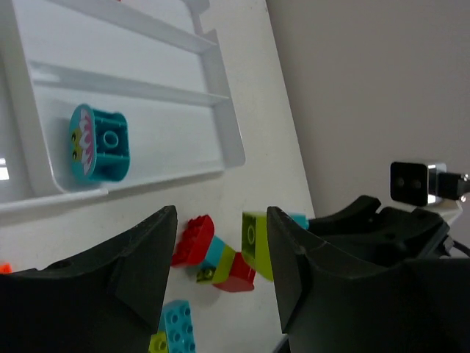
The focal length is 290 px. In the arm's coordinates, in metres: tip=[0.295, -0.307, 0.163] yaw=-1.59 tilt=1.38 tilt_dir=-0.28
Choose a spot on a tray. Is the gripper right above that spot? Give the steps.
Tray: at (220, 147)
Where the gripper would land: (78, 242)
Error right in the image: about 0.178 m
Error up in the image: about 0.159 m
Image right, in the arm's axes = (cos(yaw), sin(yaw)) = (cos(-1.59), sin(-1.59)) = (-0.019, -1.000)
Image up, in the arm's axes = (-sin(yaw), cos(yaw)) = (1.000, -0.019)
Move = error right * image right + error up * image up = 0.178 * (-0.019, -1.000) + 0.159 * (1.000, -0.019) = (0.156, -0.181) m
Target = tip + move = (0.295, -0.307) + (0.156, -0.181) = (0.451, -0.488) m
Length of the move = sqrt(0.156^2 + (-0.181)^2) = 0.239 m
Lined up (within 0.02 m)? 0.239 >= 0.02, so no
